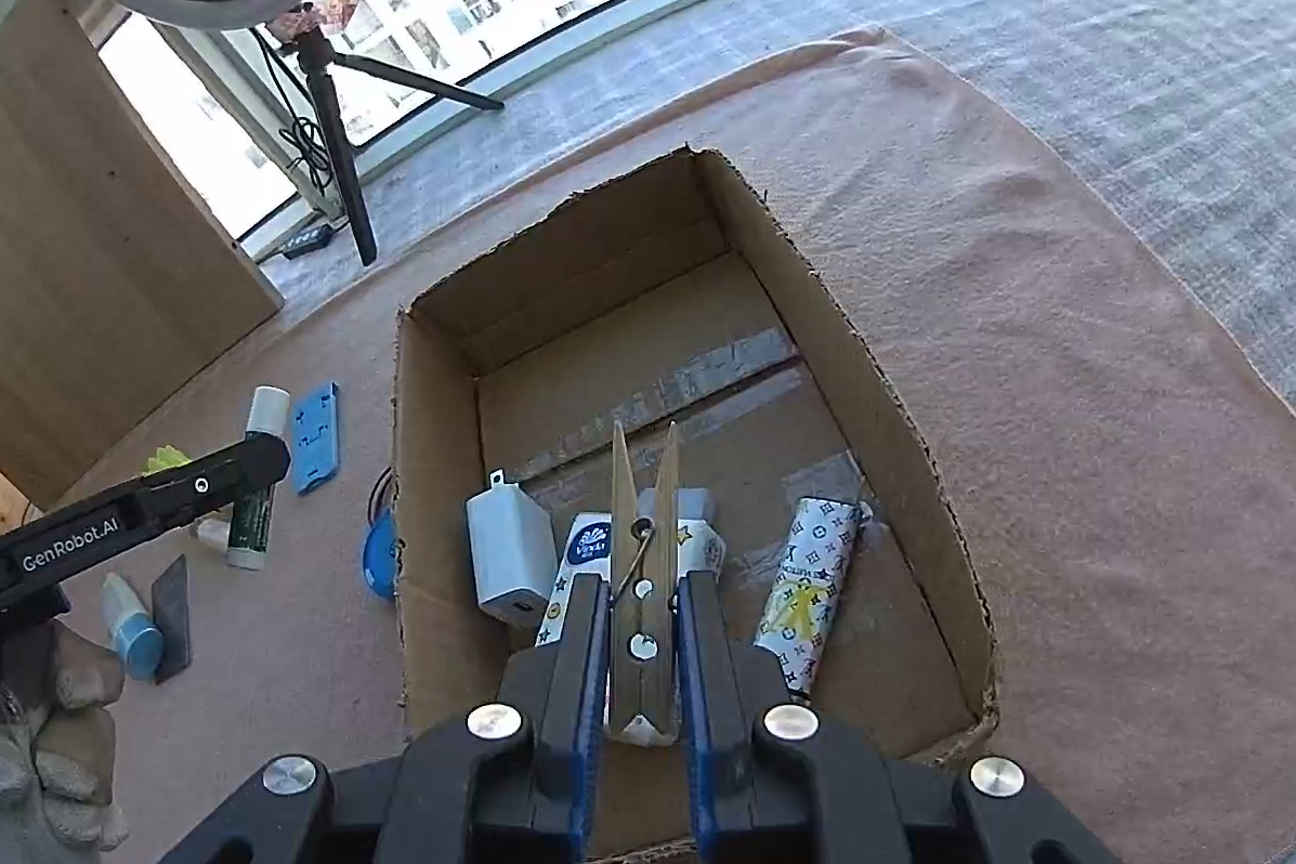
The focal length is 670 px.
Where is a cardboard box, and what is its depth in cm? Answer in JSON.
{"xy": [658, 301], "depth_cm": 32.5}
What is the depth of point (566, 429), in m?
0.306
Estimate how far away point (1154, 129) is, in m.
0.263
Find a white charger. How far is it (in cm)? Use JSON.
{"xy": [514, 555], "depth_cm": 23.8}
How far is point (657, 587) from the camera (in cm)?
11.8
